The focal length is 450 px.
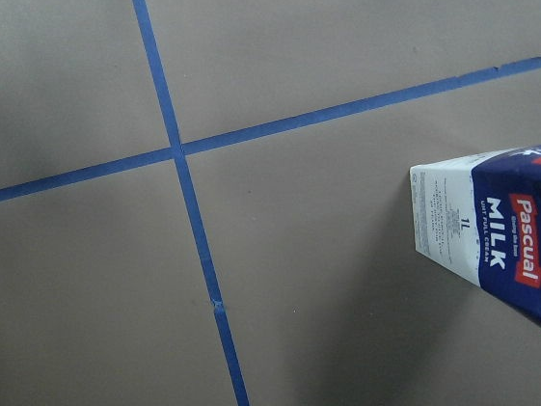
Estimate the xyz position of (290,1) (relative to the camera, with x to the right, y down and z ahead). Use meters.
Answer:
(0.016, -0.160, 0.355)

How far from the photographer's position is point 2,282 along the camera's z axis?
0.377m

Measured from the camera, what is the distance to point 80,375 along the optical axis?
1.263 feet

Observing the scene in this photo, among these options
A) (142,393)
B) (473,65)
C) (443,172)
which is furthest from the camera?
(142,393)

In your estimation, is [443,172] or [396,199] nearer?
[443,172]

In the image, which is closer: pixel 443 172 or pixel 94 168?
pixel 443 172

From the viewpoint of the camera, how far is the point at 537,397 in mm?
387

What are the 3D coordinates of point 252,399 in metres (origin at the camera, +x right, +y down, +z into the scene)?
(-0.016, 0.170, 0.387)

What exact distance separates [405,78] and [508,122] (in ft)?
0.298

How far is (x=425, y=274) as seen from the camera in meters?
0.377

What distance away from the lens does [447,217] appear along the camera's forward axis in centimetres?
29.7

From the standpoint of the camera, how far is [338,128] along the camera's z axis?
1.196 feet

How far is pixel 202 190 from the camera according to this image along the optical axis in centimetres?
37.0

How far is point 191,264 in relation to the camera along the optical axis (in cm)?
37.5

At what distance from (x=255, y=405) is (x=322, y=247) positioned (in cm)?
15.0

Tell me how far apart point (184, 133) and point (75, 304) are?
17.2 cm

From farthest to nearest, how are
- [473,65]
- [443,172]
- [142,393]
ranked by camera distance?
[142,393] → [473,65] → [443,172]

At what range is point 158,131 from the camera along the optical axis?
1.196ft

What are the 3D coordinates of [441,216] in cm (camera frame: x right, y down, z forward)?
(11.6, 0.9, 30.9)

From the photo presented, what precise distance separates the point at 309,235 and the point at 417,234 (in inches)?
3.43

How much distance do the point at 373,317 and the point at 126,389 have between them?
0.221m

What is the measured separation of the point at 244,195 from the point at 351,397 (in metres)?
0.197

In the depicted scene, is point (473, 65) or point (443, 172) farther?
point (473, 65)
